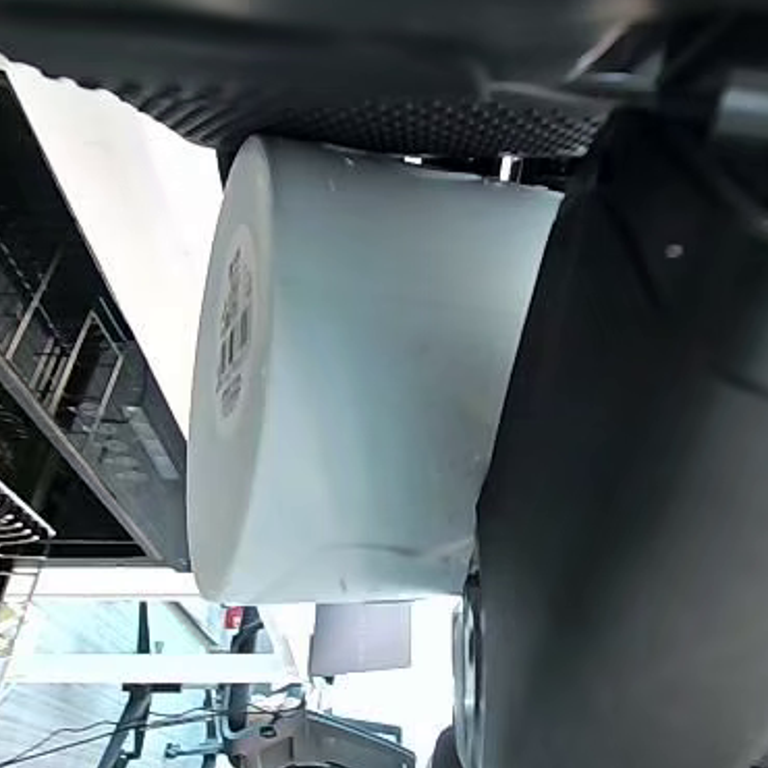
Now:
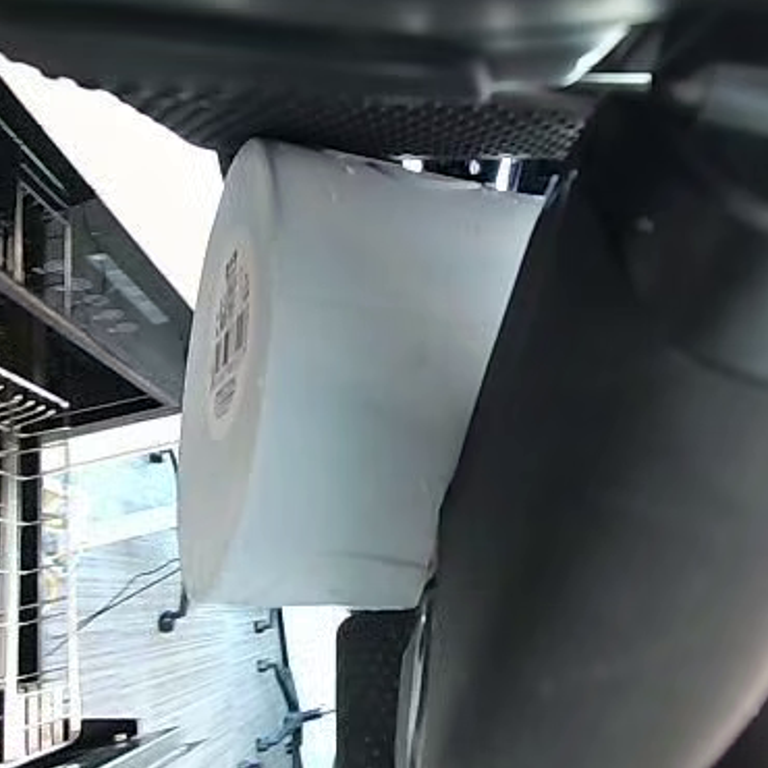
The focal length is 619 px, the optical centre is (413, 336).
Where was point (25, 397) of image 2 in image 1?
[16, 518]
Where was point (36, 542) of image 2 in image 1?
out of view
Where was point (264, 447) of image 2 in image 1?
moved
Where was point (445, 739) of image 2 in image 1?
on the gripper
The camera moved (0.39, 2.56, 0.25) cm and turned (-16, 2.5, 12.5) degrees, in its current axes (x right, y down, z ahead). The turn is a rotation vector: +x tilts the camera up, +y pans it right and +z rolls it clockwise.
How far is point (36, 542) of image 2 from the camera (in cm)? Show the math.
Same point in image 1: out of view, so can't triangulate
Estimated depth: about 61.6 cm
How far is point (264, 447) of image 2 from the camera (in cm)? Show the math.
Same point in image 1: it moved, so can't triangulate
Estimated depth: about 7.7 cm
